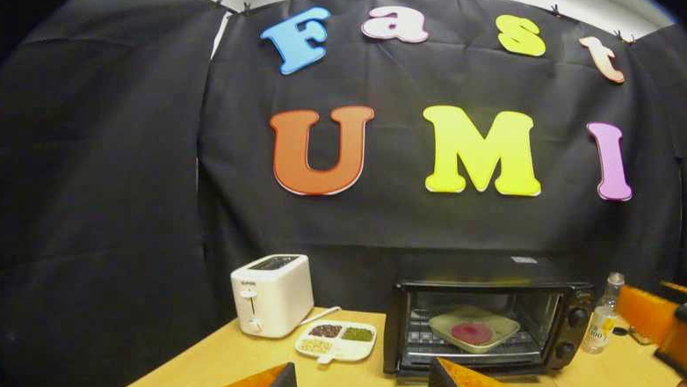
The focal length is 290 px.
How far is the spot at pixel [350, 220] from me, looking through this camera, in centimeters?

83.5 cm

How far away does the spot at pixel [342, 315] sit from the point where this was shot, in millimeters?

665 mm

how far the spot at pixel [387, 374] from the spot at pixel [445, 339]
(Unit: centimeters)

12.7 cm

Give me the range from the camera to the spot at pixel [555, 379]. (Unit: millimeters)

272 mm

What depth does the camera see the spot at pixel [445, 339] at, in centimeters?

40.9 cm

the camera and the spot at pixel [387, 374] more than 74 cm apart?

No

